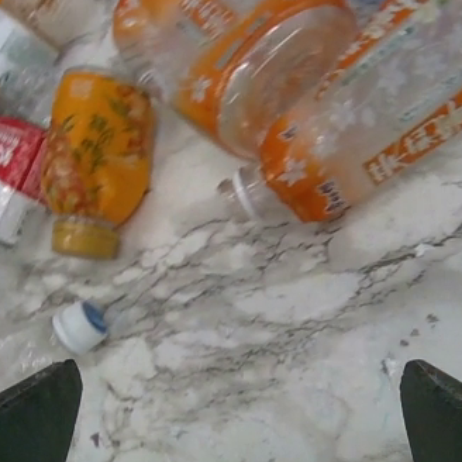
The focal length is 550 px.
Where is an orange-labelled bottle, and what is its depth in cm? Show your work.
Position in the image: (350, 138)
Edge pixels: (362, 33), (439, 144)
Size in pixels = sqrt((439 - 362)^2 + (144 - 33)^2) = 135 px
Real size ≈ 6.7 cm
Distance = focal length * real size / size in pixels = 550 * 6.7 / 135 = 27.3 cm
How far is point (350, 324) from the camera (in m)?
0.302
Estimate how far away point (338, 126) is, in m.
0.267
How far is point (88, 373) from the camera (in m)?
0.372
